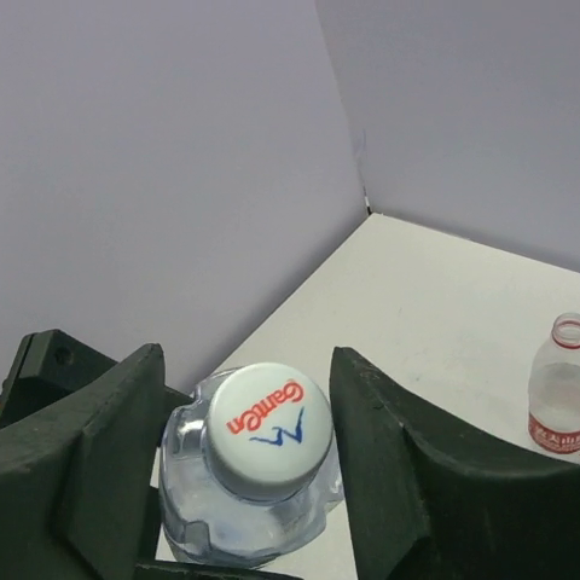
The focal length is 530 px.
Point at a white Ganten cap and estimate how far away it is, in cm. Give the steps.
Pixel: (268, 417)
Edge pixels: (267, 362), (272, 499)
Size in pixels = √((272 − 267)² + (499 − 362)²) = 137 px
Actual size ≈ 3.3 cm
Depth = focal length × actual size / size in pixels = 530 × 3.3 / 137 = 12.8 cm
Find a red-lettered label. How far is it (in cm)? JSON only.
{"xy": [556, 441], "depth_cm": 55.5}
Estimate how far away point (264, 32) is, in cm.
74.3
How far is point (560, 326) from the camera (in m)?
0.480
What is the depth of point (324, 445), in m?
0.126
